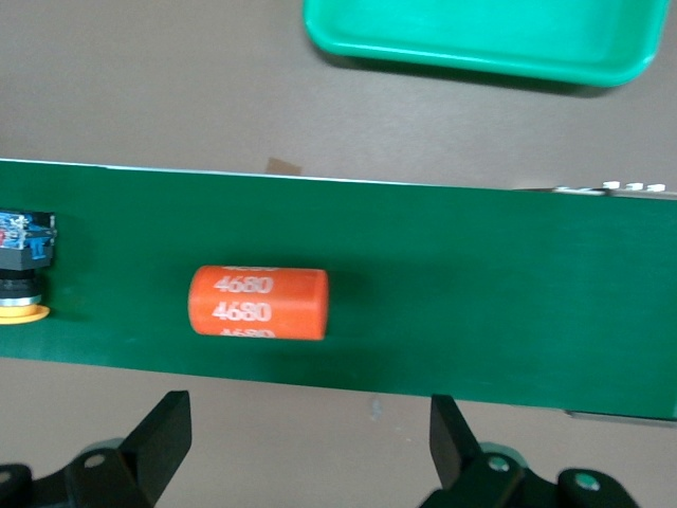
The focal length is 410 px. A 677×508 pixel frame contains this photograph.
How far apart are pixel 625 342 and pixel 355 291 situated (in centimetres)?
18.8

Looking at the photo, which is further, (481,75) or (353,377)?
(481,75)

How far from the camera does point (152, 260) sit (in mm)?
290

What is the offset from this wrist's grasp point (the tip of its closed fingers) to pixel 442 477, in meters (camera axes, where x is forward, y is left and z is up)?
(-0.035, -0.043, -0.011)

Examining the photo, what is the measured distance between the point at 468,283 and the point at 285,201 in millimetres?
135

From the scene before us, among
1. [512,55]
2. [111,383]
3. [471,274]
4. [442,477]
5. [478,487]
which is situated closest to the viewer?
[478,487]

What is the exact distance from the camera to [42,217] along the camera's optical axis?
28.7cm

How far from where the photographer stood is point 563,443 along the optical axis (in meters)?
0.362

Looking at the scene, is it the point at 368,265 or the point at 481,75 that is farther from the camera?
the point at 481,75

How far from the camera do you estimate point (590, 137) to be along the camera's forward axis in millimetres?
319

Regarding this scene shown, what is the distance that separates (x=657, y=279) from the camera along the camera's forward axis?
270 millimetres

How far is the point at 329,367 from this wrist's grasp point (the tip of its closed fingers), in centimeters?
12.9

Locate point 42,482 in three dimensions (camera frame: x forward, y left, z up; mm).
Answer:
(105, 77, -58)

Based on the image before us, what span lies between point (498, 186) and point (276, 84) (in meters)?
0.198

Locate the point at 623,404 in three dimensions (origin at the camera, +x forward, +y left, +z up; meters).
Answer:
(0.282, -0.197, -0.104)

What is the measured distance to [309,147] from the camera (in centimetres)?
33.7

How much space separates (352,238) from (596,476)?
0.199m

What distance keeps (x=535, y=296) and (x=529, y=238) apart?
4.0 centimetres

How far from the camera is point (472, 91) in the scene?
12.59 inches

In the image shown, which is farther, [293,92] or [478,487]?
[293,92]

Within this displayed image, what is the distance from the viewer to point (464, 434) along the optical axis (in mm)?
119

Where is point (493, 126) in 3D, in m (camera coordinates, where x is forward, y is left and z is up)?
(0.323, -0.121, 0.102)

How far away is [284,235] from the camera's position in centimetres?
28.0

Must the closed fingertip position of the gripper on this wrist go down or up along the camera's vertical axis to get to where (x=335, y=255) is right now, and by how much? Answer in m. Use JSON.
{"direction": "up", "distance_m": 0.060}

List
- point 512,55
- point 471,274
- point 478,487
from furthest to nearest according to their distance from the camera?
point 512,55 → point 471,274 → point 478,487

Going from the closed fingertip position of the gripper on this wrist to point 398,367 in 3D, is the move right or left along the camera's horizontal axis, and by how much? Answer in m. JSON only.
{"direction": "right", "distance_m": 0.051}
